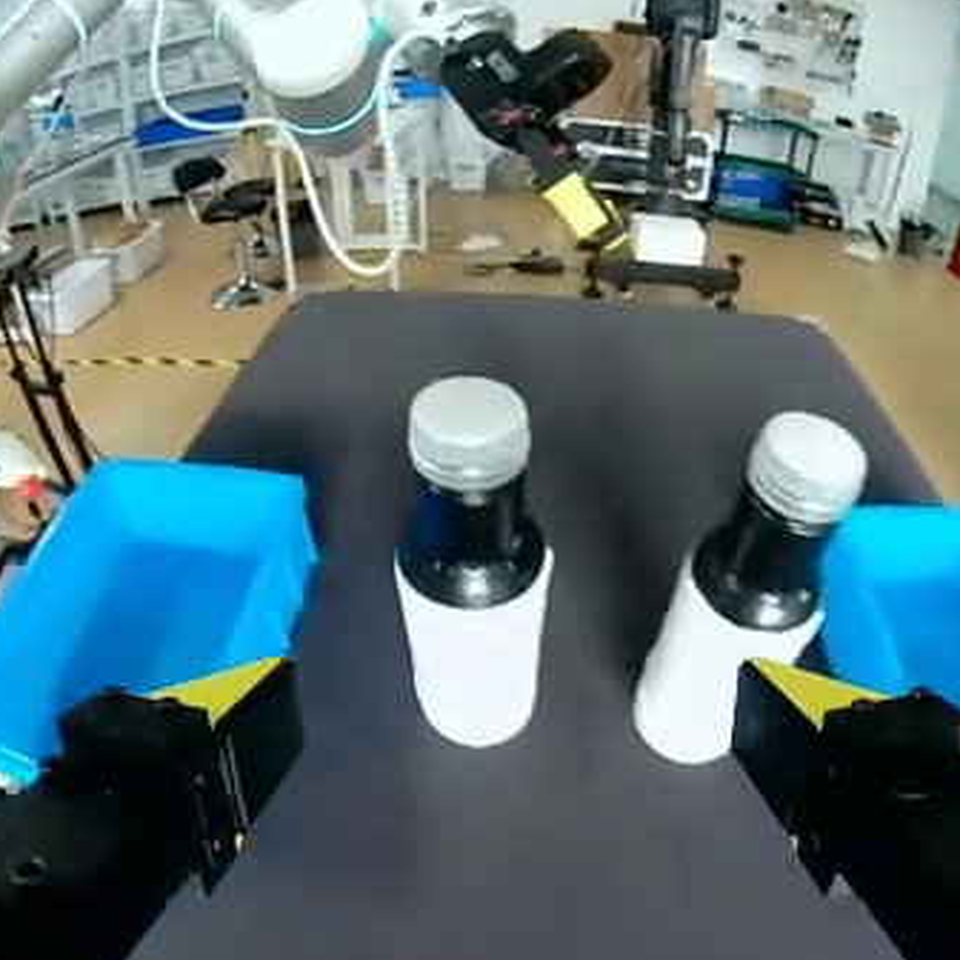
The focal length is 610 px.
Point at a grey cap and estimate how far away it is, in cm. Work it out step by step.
Location: (467, 430)
Edges: (410, 434), (530, 434)
Apparent span = 530 − 410 = 120 px
Physical span ≈ 3.8 cm
Depth = focal length × physical span ÷ apparent span = 610 × 3.8 ÷ 120 = 19.3 cm
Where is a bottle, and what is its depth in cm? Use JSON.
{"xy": [752, 581], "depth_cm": 21.6}
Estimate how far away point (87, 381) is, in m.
1.819
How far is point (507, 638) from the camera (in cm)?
23.4
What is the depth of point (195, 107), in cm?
320.8
